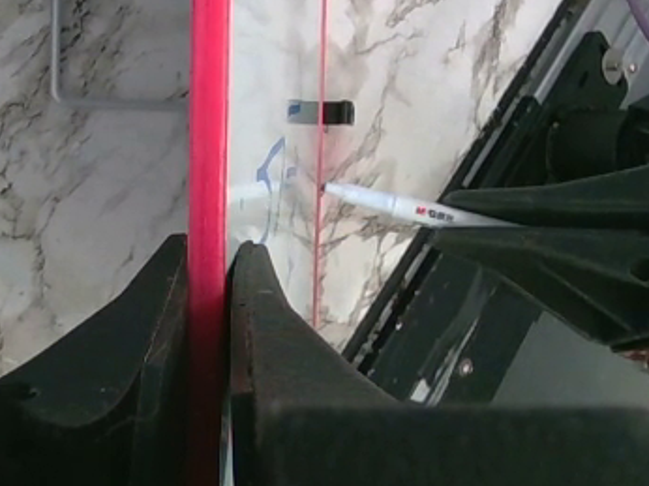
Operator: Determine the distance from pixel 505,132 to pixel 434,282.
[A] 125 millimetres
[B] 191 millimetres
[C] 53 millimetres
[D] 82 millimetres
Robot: [A]
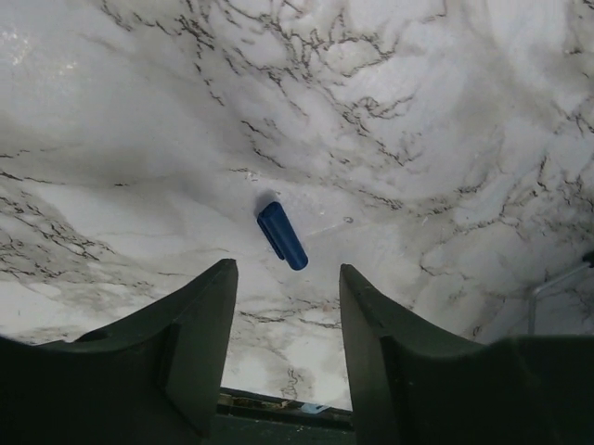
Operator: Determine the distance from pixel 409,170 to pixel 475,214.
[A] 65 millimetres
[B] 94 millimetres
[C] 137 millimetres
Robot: [A]
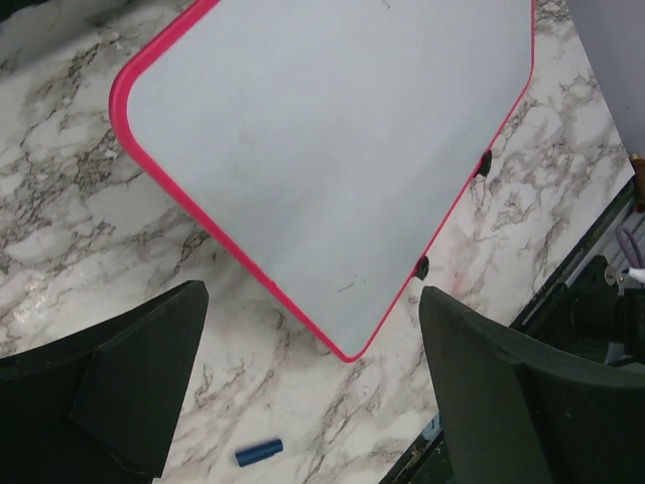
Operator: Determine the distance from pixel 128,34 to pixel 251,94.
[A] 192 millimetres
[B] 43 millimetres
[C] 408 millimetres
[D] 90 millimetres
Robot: [A]
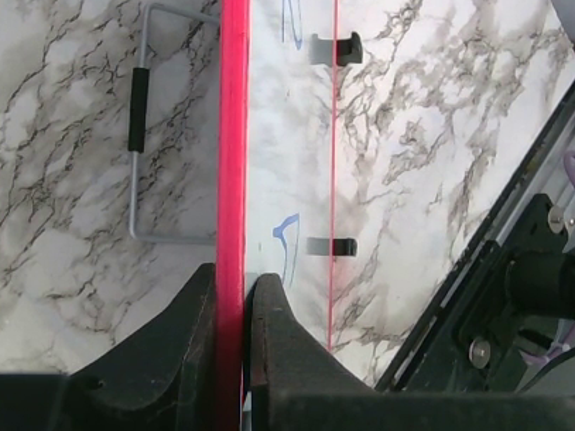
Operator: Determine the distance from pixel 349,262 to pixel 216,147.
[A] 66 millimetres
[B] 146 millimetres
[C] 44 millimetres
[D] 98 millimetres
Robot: [B]
